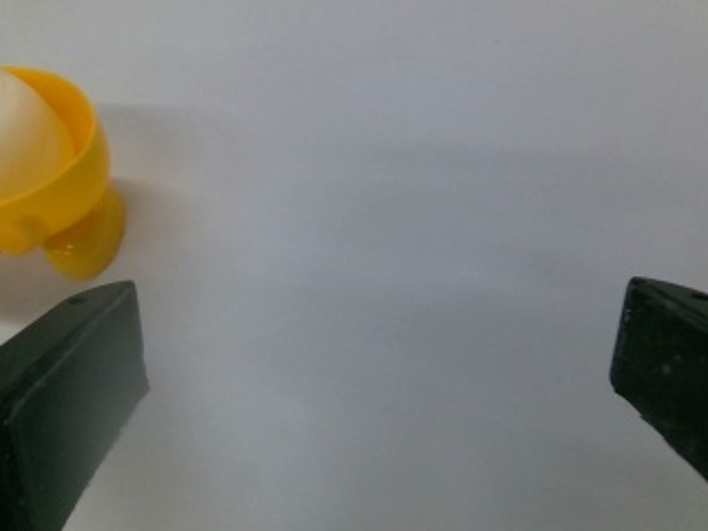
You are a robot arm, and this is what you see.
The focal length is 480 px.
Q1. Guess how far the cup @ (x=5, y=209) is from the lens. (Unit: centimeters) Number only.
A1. 14.5

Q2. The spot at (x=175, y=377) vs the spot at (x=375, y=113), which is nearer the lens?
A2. spot at (x=175, y=377)

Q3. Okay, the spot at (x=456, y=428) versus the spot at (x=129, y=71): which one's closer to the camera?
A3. spot at (x=456, y=428)

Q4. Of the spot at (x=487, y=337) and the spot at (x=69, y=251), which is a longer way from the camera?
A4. spot at (x=69, y=251)

